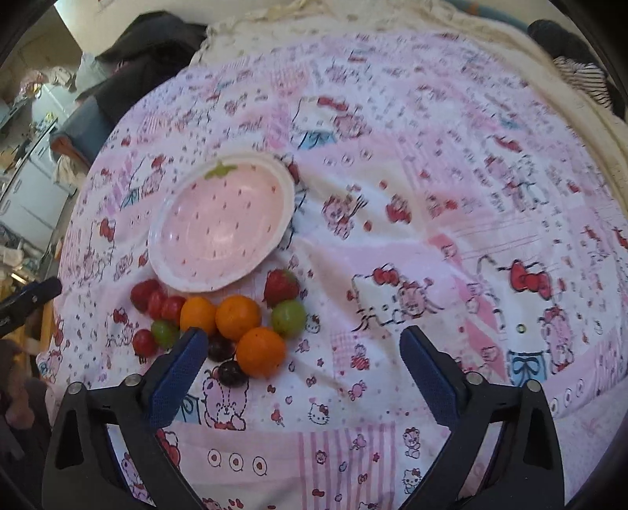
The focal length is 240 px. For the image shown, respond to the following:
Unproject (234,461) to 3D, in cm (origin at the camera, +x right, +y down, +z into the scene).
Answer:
(-6.0, 17.2, 14.7)

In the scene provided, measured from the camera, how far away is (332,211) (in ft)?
0.82

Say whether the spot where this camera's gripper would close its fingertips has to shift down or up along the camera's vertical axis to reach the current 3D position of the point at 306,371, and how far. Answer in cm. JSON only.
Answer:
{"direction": "down", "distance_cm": 5.5}

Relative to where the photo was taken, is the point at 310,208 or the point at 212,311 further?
the point at 310,208

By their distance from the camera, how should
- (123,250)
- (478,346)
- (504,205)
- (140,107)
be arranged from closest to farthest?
(478,346)
(504,205)
(123,250)
(140,107)

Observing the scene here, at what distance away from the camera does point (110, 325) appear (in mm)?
238

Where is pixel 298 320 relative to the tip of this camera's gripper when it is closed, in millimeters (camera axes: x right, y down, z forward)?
(-6, 13, 67)

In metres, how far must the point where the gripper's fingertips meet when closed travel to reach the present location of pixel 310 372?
0.08

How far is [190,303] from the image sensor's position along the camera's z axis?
21.3 cm

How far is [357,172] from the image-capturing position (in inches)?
9.95

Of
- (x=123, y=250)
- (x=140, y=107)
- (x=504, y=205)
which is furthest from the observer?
(x=140, y=107)

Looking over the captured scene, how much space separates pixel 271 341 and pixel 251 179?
212 millimetres

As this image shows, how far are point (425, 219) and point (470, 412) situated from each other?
201 mm

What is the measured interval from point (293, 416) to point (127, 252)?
0.32 m

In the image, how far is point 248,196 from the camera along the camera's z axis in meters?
0.30

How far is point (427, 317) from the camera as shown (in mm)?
168

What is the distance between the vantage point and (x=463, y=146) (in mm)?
228

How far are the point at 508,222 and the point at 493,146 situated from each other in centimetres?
12.3

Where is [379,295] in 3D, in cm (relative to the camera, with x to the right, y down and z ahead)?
(6.0, 2.8, 18.5)

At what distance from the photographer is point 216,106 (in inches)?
15.89

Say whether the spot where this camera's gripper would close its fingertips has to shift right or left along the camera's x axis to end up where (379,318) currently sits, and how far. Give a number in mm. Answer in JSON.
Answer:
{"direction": "right", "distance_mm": 58}

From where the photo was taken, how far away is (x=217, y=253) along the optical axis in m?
0.27

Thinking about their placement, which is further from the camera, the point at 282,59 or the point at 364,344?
the point at 282,59

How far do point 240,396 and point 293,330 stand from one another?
0.253ft

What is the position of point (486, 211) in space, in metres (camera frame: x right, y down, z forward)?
(0.185, -0.050, 0.191)

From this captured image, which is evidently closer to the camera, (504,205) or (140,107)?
(504,205)

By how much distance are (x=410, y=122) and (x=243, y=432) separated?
394 millimetres
